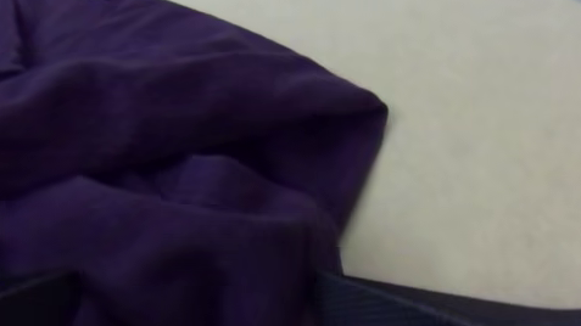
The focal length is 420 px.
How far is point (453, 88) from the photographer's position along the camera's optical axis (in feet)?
0.626

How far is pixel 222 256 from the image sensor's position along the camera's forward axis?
0.099 m

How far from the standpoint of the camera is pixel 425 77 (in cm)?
19.6

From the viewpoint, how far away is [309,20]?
22.4 centimetres

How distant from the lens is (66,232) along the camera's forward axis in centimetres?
9.9

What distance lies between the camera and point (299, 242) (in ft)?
0.350

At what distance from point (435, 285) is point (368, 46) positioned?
0.400 ft

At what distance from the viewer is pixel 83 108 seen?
125 mm

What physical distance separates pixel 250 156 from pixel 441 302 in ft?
0.308

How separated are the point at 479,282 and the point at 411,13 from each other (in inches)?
5.78

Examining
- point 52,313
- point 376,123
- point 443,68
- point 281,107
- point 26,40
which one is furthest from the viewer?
point 26,40

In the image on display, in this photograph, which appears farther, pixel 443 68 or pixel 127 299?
pixel 443 68

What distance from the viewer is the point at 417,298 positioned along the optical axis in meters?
0.075

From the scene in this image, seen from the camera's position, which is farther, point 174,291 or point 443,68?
point 443,68

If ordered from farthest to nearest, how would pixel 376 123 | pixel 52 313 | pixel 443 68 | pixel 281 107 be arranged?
pixel 443 68
pixel 376 123
pixel 281 107
pixel 52 313

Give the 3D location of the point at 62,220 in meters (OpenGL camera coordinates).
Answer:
(-0.060, -0.016, -0.100)

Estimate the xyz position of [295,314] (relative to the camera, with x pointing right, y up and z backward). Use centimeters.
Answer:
(0.2, -4.1, -10.9)

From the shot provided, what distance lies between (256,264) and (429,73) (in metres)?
0.142

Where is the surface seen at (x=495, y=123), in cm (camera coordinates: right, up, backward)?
(9.7, 1.9, -17.9)

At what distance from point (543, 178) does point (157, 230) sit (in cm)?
16.2

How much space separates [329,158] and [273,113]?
1.14 inches

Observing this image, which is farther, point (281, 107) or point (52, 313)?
point (281, 107)

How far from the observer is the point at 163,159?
0.137 meters
